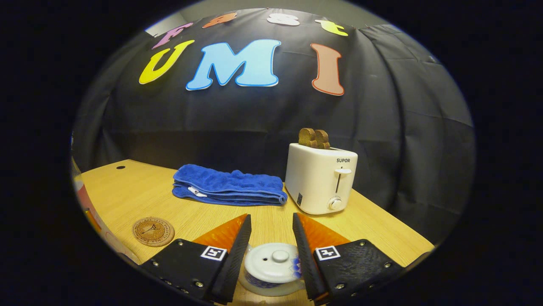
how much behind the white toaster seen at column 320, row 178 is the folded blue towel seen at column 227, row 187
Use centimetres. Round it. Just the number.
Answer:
7
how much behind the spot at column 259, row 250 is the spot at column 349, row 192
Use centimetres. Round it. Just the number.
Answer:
17
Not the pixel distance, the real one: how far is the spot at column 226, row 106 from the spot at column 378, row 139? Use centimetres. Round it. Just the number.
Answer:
60
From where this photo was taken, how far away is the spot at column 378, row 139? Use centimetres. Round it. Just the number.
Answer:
43
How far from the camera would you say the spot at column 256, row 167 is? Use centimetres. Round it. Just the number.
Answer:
46
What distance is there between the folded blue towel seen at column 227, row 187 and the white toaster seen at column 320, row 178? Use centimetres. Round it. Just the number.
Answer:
22
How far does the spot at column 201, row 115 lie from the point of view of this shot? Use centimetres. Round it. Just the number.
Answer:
41
